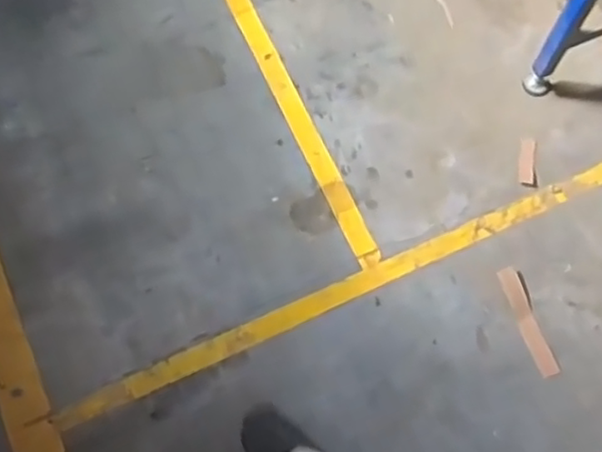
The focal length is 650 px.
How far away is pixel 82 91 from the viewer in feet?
5.695

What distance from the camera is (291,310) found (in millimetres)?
1521

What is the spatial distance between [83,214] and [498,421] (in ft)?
3.657

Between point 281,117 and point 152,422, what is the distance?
0.805m

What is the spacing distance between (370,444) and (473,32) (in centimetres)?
112.2

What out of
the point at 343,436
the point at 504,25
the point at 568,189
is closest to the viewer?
the point at 343,436

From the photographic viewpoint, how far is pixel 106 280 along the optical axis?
161.4 cm

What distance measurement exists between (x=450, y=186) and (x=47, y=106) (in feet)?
3.480

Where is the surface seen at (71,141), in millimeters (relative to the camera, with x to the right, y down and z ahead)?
(-585, -214, 1710)

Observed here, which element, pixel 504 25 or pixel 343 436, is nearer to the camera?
pixel 343 436

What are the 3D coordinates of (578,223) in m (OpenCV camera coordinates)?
(0.687, -0.006, 1.566)

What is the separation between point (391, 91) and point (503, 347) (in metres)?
0.711

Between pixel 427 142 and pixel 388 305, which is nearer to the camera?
pixel 388 305

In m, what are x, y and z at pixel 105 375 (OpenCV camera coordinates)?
(-0.451, 0.346, 1.523)

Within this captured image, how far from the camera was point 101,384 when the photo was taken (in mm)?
1509

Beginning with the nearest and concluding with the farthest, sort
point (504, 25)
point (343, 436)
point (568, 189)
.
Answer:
point (343, 436), point (568, 189), point (504, 25)

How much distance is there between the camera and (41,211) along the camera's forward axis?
1649 millimetres

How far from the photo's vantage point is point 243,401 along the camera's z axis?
1470mm

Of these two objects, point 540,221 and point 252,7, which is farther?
point 252,7

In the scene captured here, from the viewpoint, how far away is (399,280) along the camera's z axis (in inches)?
59.33

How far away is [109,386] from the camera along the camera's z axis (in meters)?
1.495

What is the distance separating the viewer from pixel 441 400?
1434 mm

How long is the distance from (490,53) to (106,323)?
122.3cm
